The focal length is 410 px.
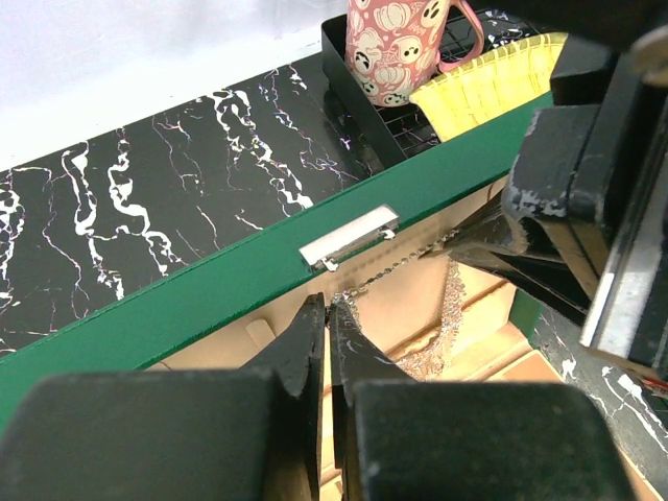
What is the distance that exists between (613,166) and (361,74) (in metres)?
0.35

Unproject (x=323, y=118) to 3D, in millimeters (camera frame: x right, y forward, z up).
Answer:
(-13, 431, 144)

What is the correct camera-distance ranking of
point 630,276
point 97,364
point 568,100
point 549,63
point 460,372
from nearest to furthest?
1. point 630,276
2. point 568,100
3. point 97,364
4. point 460,372
5. point 549,63

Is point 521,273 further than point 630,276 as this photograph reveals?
Yes

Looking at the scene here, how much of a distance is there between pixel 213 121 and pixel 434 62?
0.760 feet

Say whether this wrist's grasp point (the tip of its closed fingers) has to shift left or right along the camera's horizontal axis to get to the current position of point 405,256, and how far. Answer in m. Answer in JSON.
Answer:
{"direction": "right", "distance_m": 0.031}

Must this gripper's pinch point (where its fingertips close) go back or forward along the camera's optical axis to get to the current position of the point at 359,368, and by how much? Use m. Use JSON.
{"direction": "back", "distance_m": 0.069}

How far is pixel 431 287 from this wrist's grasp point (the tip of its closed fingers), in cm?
7.8

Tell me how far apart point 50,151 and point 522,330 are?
0.47 metres

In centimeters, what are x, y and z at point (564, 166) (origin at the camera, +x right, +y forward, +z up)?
(3.9, 6.8, 1.5)

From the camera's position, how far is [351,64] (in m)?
0.38

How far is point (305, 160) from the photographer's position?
0.41 meters

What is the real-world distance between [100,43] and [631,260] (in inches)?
17.70

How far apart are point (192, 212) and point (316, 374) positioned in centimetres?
33.7

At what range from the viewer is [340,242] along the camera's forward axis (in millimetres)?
131

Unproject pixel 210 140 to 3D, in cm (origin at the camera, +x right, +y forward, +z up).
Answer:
(-12.9, 41.8, 11.7)

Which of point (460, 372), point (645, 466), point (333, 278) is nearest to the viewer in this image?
point (333, 278)

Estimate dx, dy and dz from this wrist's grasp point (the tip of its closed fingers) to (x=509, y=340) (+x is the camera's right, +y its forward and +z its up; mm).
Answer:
(121, 126, -40)

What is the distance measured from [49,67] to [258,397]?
1.497 ft

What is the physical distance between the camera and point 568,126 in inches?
2.78

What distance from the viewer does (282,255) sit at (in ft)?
0.44

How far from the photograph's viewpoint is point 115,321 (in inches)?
5.12

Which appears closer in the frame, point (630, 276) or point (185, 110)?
point (630, 276)

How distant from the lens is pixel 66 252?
0.36 m

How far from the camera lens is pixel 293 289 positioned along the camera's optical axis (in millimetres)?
141

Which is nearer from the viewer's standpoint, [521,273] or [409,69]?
[521,273]

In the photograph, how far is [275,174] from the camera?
401 mm
